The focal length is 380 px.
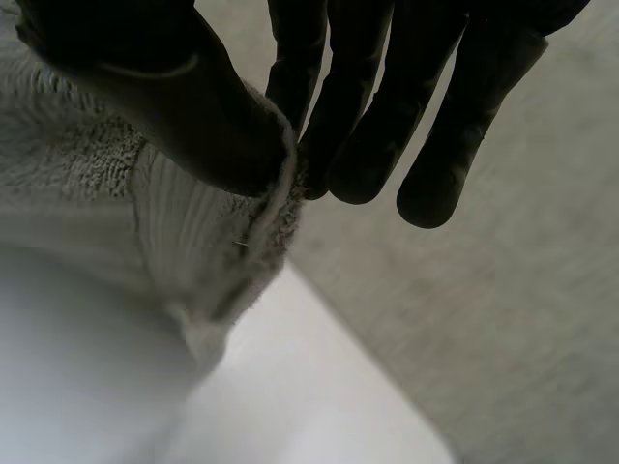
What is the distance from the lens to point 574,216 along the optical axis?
0.548 metres

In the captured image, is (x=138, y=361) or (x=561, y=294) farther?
(x=561, y=294)

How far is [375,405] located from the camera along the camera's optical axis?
0.594 meters

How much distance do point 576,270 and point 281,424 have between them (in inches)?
18.48

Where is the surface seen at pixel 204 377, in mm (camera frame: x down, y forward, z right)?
(171, 436, -117)

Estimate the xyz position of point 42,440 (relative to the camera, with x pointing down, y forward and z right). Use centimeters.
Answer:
(17.2, 30.7, -21.5)

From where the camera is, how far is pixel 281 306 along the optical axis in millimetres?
625

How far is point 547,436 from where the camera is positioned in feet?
1.919

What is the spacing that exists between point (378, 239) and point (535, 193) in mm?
252

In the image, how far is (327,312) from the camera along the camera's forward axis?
0.700 meters

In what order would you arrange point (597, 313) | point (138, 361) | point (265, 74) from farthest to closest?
1. point (265, 74)
2. point (597, 313)
3. point (138, 361)

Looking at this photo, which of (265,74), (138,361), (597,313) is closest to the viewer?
(138,361)

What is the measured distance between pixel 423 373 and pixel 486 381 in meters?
0.100

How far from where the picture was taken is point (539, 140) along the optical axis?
55.9cm

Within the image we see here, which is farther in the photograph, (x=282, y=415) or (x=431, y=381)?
(x=431, y=381)

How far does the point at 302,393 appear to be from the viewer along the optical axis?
509mm

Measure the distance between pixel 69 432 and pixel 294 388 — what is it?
267 mm

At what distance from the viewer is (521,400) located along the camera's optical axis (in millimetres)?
597

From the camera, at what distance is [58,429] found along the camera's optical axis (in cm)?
31.9

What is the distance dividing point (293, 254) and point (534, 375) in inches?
17.75

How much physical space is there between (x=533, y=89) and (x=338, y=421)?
55.2cm

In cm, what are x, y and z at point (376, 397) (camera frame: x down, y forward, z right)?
(27.2, 60.9, 11.3)

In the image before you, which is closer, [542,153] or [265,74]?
[542,153]
